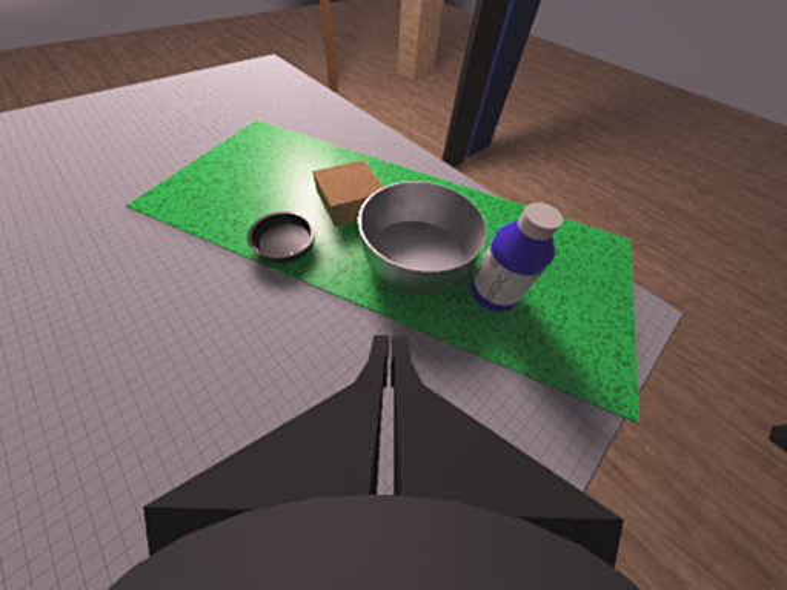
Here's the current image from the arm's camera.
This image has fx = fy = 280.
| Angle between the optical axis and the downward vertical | 33° |
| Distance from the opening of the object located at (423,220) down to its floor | 5.2 centimeters |
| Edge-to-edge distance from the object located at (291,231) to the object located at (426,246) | 5.5 centimeters |
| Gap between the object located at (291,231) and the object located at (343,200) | 2.5 centimeters |
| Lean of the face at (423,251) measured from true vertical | 90° |
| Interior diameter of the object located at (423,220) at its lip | 13.1 centimeters |
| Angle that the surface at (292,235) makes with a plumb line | 90° |
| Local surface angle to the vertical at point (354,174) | 90° |
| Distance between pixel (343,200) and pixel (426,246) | 11.4 centimeters |
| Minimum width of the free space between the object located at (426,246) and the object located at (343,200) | 1.7 centimeters |
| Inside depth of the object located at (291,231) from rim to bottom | 1.4 centimeters |
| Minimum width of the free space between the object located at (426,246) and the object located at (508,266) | 0.5 centimeters |
